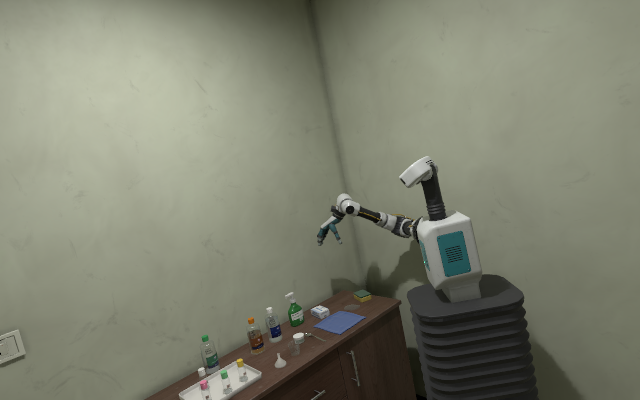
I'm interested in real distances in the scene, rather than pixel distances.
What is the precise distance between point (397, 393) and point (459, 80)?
5.063 feet

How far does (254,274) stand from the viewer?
1989 mm

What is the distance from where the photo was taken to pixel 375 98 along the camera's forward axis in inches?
84.02

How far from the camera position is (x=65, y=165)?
58.18 inches

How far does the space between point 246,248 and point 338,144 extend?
86.3 cm

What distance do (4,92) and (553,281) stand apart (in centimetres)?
219.8

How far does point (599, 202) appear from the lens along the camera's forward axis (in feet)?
4.916

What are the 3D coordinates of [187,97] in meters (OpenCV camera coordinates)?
(-0.595, -0.460, 1.801)

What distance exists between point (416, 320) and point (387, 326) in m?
0.524

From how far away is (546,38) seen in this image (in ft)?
4.924

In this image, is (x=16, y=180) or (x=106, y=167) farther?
(x=106, y=167)

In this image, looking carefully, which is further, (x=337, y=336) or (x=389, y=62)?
(x=389, y=62)

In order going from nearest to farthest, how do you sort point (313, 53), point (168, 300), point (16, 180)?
1. point (16, 180)
2. point (168, 300)
3. point (313, 53)

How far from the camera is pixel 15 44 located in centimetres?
139.6

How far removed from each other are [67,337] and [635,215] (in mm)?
2087

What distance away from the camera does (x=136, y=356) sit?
1.609 metres

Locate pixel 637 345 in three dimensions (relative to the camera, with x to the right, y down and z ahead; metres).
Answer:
(1.199, 0.550, 1.516)

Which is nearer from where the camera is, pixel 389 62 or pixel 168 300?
pixel 168 300

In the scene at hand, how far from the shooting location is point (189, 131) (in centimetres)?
180.0

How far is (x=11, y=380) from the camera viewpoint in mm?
1346

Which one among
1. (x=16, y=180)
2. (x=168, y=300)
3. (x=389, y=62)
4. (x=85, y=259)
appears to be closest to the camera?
(x=16, y=180)

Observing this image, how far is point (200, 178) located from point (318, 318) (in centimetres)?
90.8

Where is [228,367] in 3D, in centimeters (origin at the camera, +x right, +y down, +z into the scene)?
(-38.8, 71.0, 170.1)
